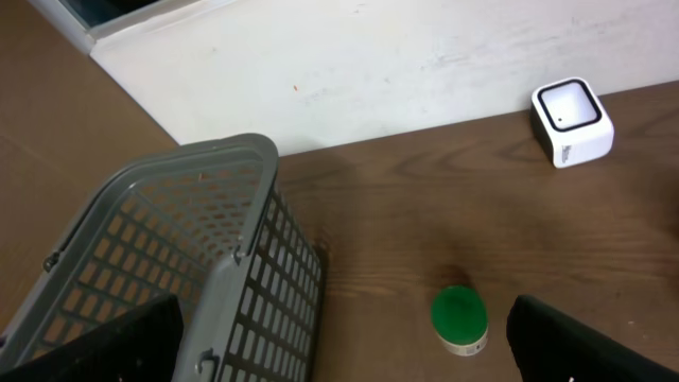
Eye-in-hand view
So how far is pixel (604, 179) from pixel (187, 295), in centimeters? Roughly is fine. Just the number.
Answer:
71
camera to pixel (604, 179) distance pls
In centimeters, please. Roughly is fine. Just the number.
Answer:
53
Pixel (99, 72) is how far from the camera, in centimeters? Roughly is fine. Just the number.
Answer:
66
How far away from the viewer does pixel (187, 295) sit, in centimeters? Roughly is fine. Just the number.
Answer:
59
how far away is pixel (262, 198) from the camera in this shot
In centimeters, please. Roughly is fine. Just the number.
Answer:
36
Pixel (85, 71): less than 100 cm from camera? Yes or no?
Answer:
Yes.
